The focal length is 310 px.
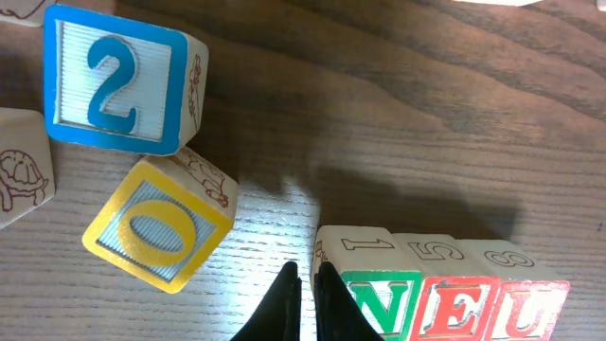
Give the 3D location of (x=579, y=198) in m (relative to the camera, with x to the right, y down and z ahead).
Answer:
(0.125, 0.013, 0.139)

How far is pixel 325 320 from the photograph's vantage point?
63 mm

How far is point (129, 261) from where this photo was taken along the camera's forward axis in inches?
3.26

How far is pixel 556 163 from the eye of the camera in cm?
13.1

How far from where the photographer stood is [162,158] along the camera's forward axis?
0.274 feet

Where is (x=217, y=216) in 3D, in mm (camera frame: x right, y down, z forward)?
(-24, 12, 83)

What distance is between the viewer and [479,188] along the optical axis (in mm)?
129

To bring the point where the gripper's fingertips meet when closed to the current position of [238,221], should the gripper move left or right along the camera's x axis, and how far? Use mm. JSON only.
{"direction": "left", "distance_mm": 24}

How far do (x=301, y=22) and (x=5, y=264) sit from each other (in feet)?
0.438

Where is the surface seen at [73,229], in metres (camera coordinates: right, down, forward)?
(-0.082, 0.021, 0.108)

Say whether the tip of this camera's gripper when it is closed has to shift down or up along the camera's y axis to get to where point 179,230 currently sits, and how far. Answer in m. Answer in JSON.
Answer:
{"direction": "up", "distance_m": 0.018}

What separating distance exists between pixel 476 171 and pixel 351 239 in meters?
0.060

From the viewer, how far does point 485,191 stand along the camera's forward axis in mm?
130

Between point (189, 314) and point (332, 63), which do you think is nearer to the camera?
point (332, 63)

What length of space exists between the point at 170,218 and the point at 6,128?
50mm

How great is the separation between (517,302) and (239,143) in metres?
0.115

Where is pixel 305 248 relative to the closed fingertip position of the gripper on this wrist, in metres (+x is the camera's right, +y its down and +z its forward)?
(0.001, -0.002, 0.029)

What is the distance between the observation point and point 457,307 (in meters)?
0.105

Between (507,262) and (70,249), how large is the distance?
0.536 feet

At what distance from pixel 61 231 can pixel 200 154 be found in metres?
0.057

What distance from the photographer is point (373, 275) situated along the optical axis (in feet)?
0.319

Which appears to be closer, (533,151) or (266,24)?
(266,24)

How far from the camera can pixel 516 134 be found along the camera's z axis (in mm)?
124

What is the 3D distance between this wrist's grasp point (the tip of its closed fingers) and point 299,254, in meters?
0.030
